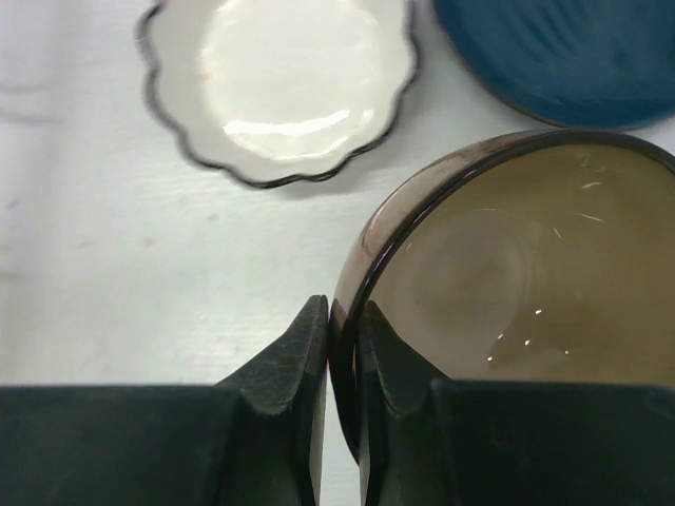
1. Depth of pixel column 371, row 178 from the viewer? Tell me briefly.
Along the camera's viewing axis, pixel column 371, row 178 is 0.273 m out.
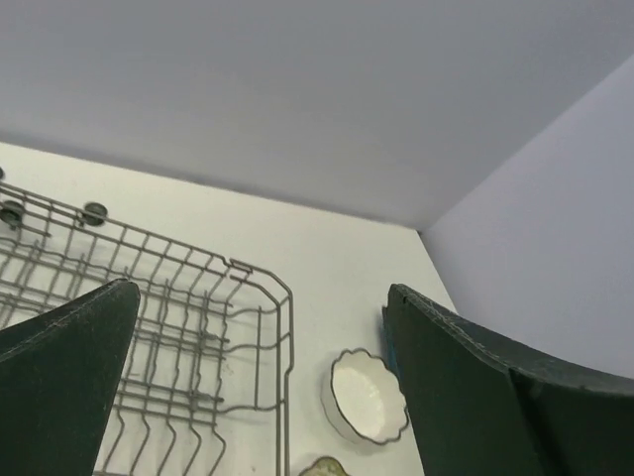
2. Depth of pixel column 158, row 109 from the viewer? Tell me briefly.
Along the camera's viewing axis, pixel column 158, row 109 is 0.626 m out.
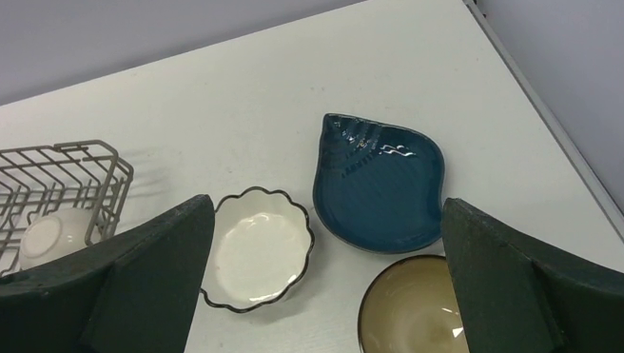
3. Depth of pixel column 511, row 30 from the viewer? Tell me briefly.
Along the camera's viewing axis, pixel column 511, row 30 is 0.614 m out.
